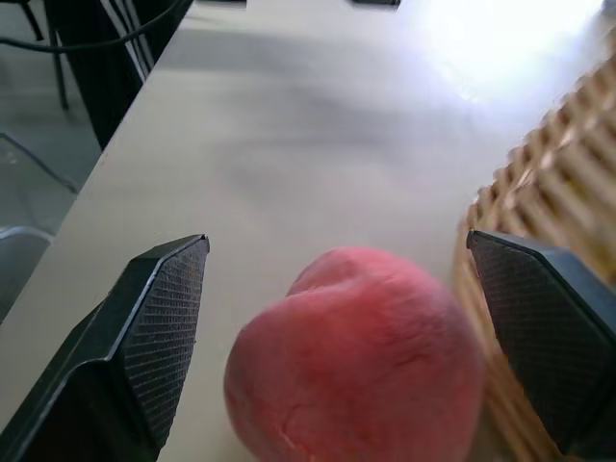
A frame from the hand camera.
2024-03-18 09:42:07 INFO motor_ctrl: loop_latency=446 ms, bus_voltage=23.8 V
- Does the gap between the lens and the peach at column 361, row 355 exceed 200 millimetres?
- no
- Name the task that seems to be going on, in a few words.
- Grasping a peach-like fruit beside a basket
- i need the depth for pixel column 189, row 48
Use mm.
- 302 millimetres
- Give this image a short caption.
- Gripper closing in on a rosy fruit
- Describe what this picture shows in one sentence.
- A pinkish-red, peach-like fruit sits on a pale tabletop between two dark gripper fingers, with a woven basket at the right and some cables and dark shapes in the background.
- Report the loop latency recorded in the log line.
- The loop latency recorded is 446 ms.
